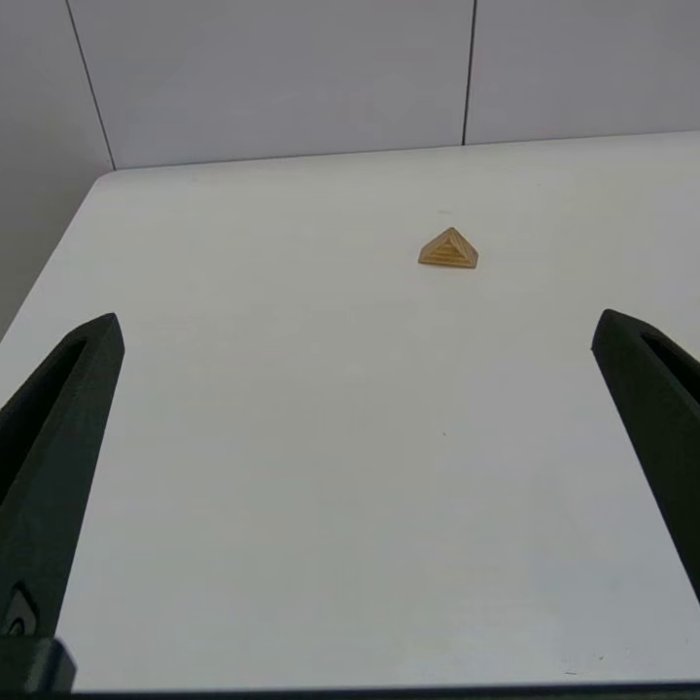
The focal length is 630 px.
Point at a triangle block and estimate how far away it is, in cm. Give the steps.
Position in the image: (448, 251)
Edges: (425, 245), (474, 249)
Span in pixels = √((474 − 425)² + (249 − 245)²) = 49 px
Actual span ≈ 4.1 cm
Depth = focal length × actual span / span in pixels = 630 × 4.1 / 49 = 52.7 cm
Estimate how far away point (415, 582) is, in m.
0.311
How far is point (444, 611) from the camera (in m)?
0.300
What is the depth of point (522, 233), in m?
0.557
